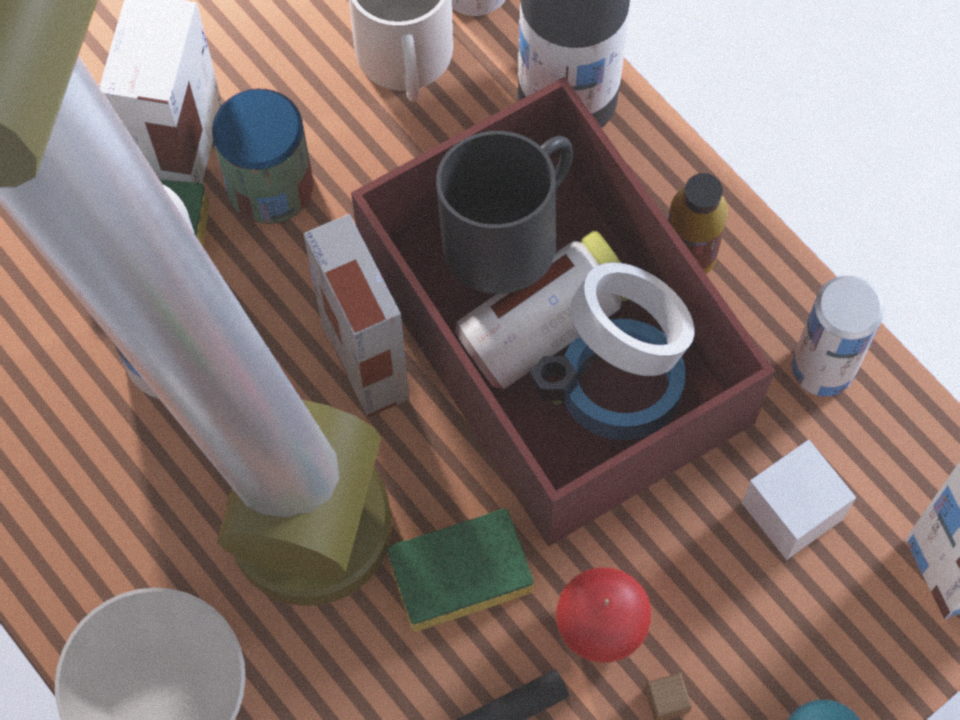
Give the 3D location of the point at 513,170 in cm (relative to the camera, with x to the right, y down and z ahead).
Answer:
(2.7, -15.0, 156.6)

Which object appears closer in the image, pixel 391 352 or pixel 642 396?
pixel 391 352

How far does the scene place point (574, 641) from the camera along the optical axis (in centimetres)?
150.1

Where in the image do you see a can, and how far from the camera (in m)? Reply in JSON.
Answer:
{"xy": [263, 155], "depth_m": 1.583}

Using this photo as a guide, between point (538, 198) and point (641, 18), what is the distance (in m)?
1.082

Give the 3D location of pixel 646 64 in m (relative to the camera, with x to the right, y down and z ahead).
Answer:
(0.217, -0.385, 2.571)

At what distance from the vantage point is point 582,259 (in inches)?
61.57

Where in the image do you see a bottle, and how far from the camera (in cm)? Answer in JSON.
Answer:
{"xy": [700, 217], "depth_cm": 157.0}

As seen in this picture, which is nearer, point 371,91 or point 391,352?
point 391,352

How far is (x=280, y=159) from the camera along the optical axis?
5.198 feet

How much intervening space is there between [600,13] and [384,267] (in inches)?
10.51

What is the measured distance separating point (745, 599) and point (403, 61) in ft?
1.760

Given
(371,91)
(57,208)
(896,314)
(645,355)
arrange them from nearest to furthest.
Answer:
(57,208), (645,355), (371,91), (896,314)

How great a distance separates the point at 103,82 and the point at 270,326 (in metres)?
0.247

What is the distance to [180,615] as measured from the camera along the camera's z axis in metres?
1.539

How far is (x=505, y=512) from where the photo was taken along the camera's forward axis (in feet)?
5.107

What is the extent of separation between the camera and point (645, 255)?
1.627m

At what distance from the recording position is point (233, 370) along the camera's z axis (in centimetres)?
122.1

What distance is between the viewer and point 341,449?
4.788 ft
